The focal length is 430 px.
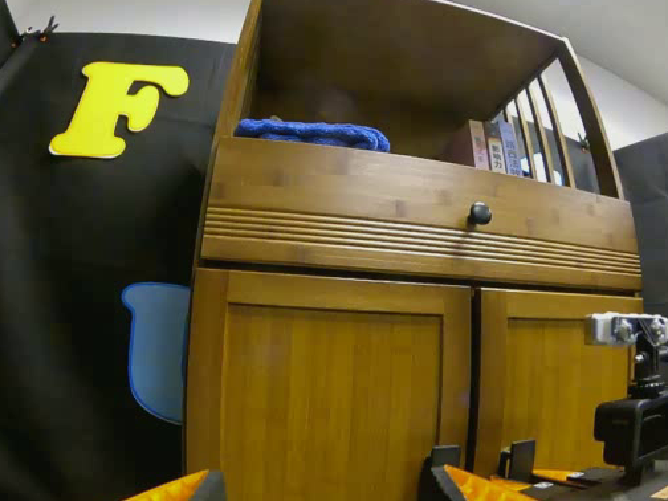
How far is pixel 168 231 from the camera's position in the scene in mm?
814

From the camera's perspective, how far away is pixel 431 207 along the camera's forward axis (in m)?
0.445

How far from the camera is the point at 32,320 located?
67.9 centimetres

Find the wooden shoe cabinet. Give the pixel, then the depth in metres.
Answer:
(406, 231), 0.430 metres

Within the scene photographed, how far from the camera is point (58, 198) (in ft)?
2.508

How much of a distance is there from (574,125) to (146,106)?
4.972 feet

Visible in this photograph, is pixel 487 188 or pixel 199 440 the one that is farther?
pixel 487 188

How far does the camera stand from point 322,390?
1.213 ft

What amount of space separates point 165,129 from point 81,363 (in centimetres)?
60.6

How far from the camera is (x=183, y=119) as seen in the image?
2.970 ft

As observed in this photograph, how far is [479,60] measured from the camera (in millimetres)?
765

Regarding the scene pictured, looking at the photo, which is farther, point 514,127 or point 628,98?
point 628,98

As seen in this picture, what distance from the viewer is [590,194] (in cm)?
49.9

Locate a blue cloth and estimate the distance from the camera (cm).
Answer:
(316, 134), 49.6 cm

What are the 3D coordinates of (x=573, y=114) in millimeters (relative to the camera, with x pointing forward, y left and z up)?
(1479, -989, 652)

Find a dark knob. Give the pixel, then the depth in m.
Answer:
(480,214), 0.437 m

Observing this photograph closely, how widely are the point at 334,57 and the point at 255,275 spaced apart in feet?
2.113

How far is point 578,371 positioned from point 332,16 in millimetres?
771

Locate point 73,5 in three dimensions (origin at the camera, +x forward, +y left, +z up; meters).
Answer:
(0.996, 0.856, 0.955)
